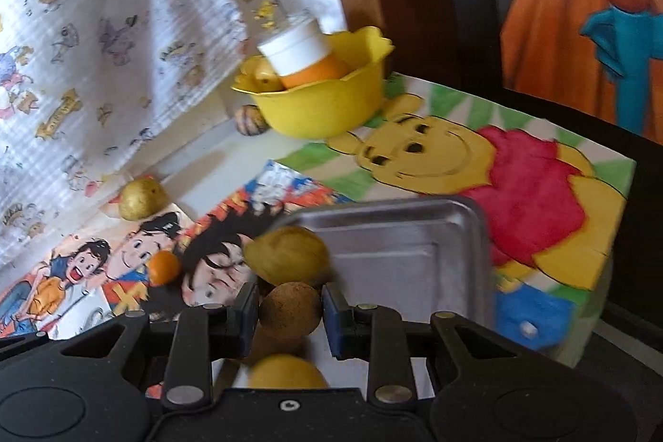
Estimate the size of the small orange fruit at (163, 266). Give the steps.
Real span ≈ 3.4 cm
Endpoints: (161, 250), (167, 283)
Span in the image = √((167 - 161)² + (283 - 250)²) = 34 px
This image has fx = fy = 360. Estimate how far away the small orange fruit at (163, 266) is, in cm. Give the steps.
Depth = focal length · real span / span in the image = 360 · 3.4 / 34 = 36.0 cm
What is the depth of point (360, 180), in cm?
37.5
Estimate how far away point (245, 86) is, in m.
0.461
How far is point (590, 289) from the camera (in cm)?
19.1
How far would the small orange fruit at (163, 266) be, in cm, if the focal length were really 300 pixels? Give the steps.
Depth = focal length · real span / span in the image = 300 · 3.4 / 34 = 30.0 cm
